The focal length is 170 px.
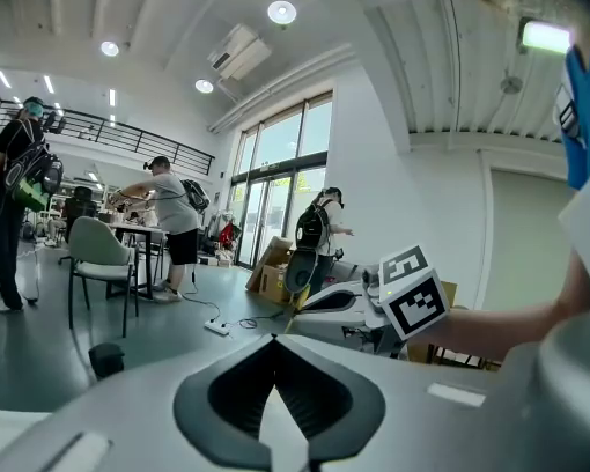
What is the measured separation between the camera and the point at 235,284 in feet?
9.323

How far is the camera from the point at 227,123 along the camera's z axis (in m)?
4.944

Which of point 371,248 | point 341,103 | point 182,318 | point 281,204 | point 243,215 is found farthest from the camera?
point 243,215

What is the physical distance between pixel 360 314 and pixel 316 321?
0.056 metres

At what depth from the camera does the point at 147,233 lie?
4.680 feet

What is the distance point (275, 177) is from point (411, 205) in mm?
3034

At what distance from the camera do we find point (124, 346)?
678 millimetres

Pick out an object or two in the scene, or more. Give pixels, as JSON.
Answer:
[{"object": "pale grey chair", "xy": [100, 252]}]

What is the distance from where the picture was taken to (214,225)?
14.772 feet

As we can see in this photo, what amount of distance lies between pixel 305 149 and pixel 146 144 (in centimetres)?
468.3

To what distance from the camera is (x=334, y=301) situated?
25.2cm

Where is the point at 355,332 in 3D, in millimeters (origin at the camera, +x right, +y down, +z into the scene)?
(77, 116, 192)

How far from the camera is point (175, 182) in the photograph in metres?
1.498

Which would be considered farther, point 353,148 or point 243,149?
point 243,149

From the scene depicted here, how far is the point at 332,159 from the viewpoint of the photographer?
9.649 ft

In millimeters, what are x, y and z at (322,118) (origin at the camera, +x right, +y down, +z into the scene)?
(664, -2656, 3608)

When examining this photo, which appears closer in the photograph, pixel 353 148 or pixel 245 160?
pixel 353 148

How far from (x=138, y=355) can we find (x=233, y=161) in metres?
5.593
